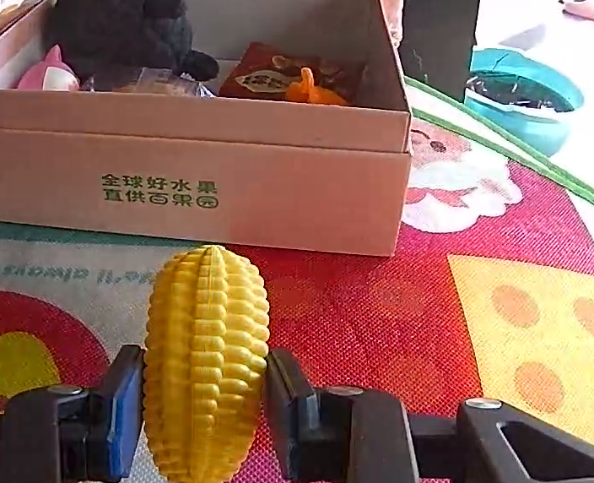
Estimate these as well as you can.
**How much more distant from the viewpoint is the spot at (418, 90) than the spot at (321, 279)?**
16.0 centimetres

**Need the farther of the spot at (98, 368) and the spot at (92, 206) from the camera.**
The spot at (92, 206)

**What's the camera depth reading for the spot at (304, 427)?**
9.3 centimetres

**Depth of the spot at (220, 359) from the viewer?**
11.4 centimetres

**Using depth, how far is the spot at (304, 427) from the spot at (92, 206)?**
19.2 centimetres

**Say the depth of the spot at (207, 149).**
23.7 centimetres

